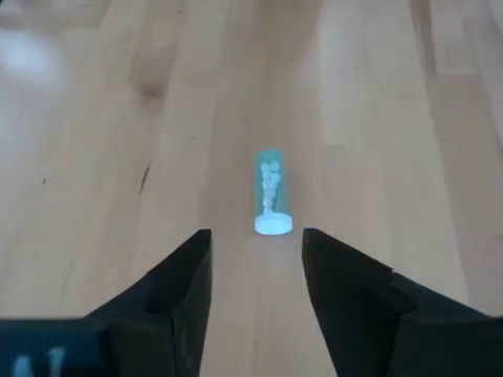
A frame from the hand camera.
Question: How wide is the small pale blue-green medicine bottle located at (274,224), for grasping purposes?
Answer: I'd say 23 millimeters.

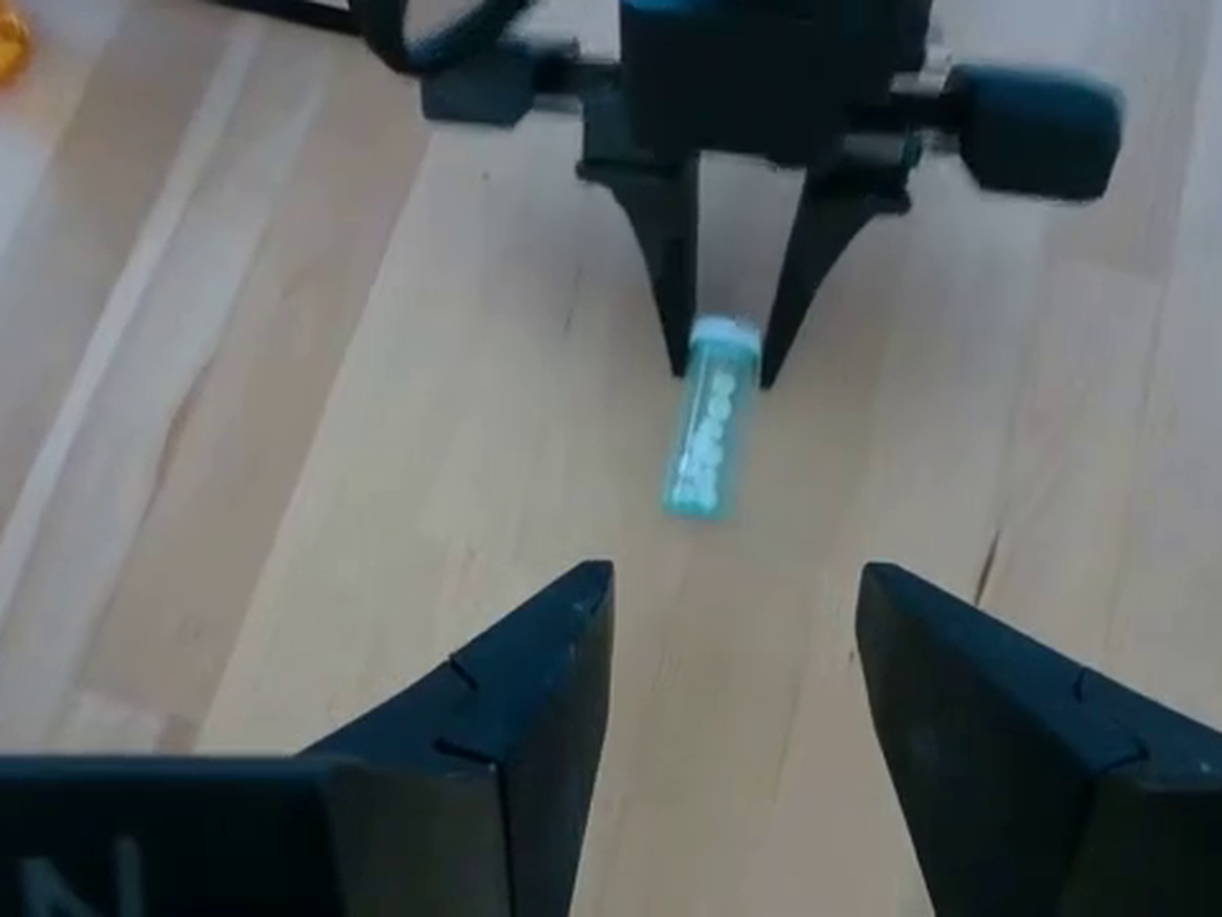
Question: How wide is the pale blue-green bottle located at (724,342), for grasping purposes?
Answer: I'd say 22 millimeters.

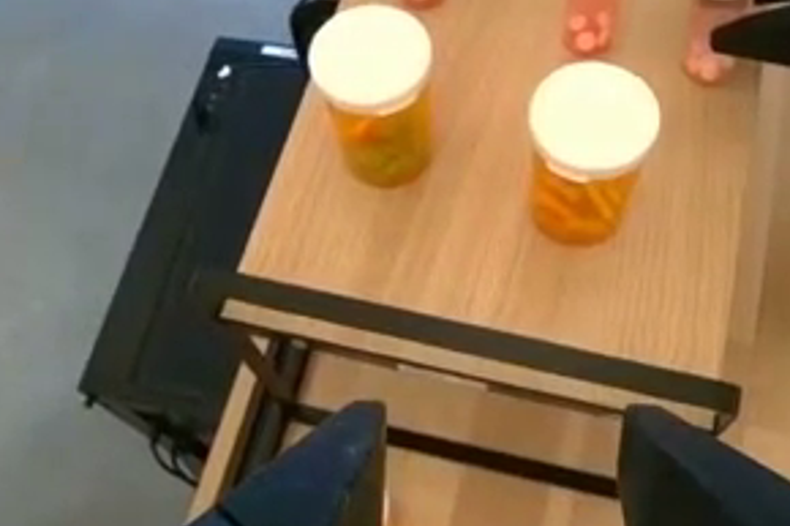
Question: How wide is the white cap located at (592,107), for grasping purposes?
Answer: I'd say 47 millimeters.

